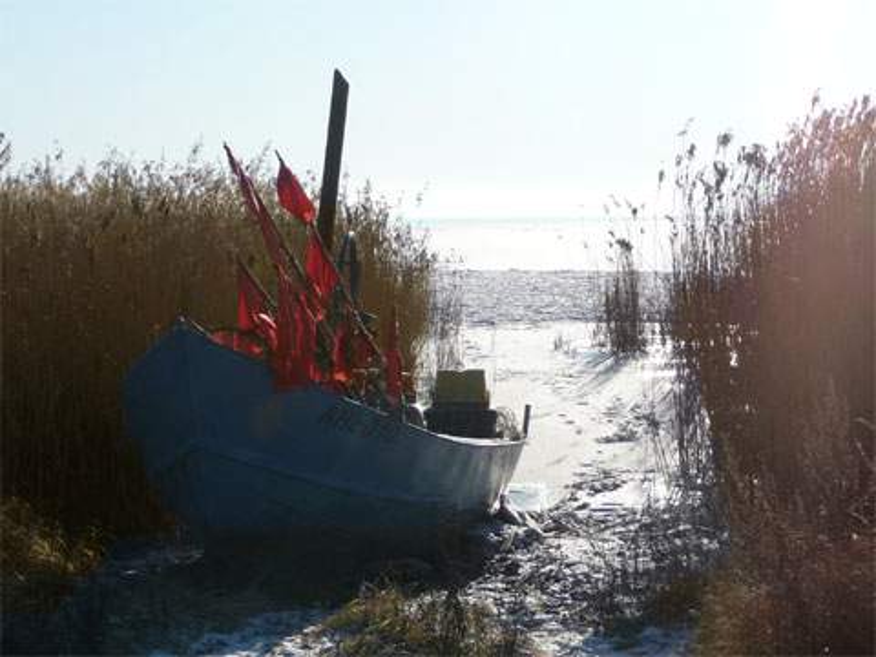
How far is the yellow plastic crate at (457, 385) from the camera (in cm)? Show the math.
Edges: (432, 392), (489, 394)
Actual size ≈ 37.5 cm
Apparent size = sqrt((489 - 432)^2 + (394 - 392)^2) = 57 px
Focal length ≈ 1450 px
Distance = focal length * actual size / apparent size = 1450 * 37.5 / 57 = 953.9 cm
